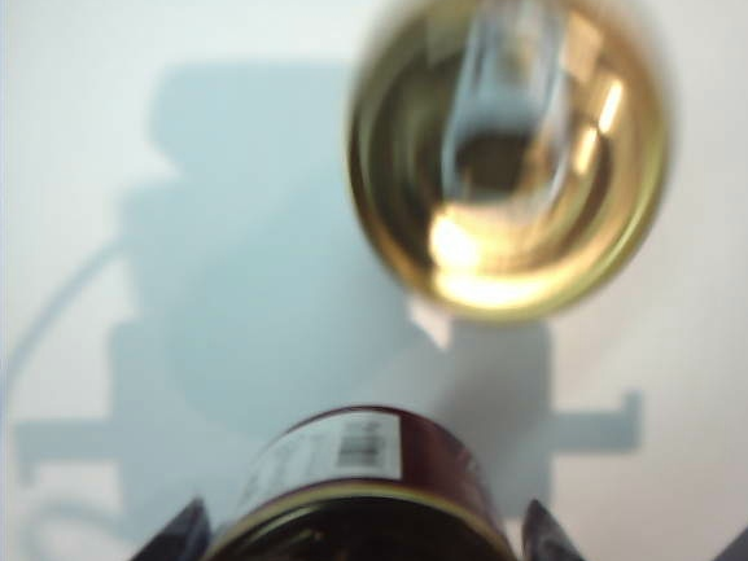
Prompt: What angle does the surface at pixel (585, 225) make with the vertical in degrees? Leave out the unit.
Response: 84

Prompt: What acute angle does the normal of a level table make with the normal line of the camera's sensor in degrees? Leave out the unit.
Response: 9

